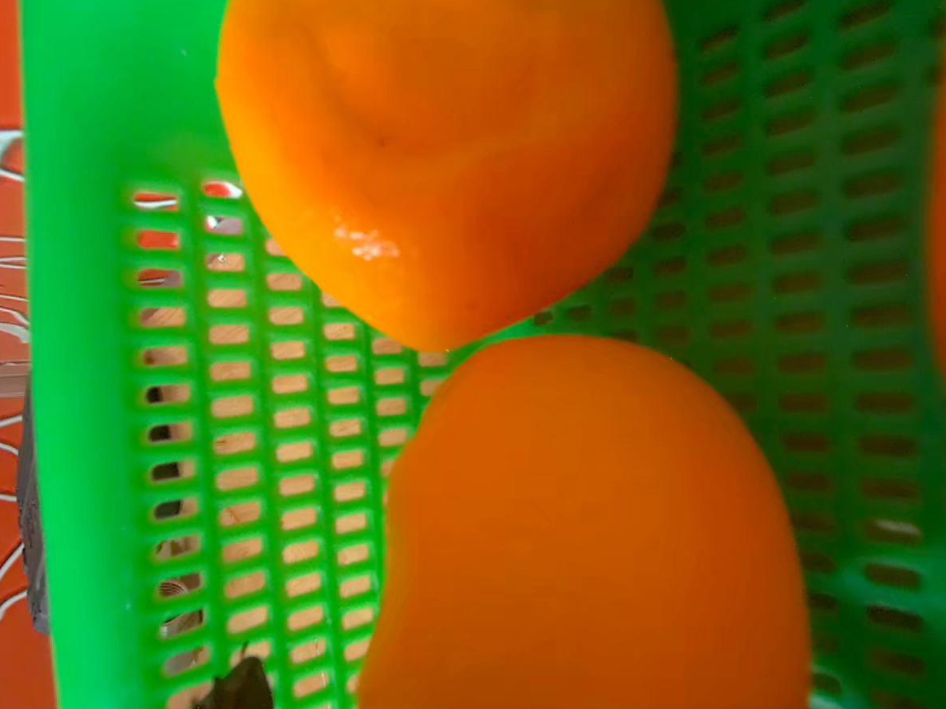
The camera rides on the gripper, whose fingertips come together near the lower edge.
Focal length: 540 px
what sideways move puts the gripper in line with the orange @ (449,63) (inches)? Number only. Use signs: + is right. -0.3
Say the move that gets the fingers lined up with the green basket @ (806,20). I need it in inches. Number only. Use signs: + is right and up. 2.0, 3.9
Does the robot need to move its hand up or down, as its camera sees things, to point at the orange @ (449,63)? up
